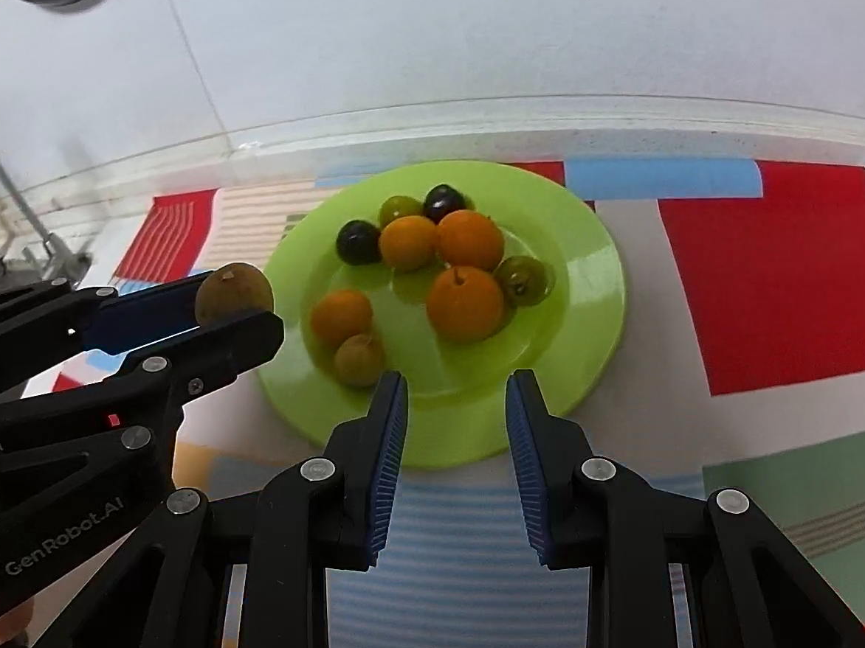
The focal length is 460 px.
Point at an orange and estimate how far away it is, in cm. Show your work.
Position in the image: (410, 238)
Endpoints: (378, 244), (435, 244)
Size in the image = 435 - 378 = 57 px
True size: about 3.4 cm
Distance from the camera = focal length * true size / size in the image = 460 * 3.4 / 57 = 27.4 cm
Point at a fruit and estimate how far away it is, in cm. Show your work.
Position in the image: (463, 305)
Endpoints: (426, 304), (504, 304)
Size in the image = 504 - 426 = 78 px
True size: about 4.0 cm
Distance from the camera = focal length * true size / size in the image = 460 * 4.0 / 78 = 23.6 cm
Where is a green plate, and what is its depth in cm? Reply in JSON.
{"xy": [566, 338], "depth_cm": 22.4}
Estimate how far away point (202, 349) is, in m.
0.110
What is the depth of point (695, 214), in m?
0.285
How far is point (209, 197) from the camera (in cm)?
36.0
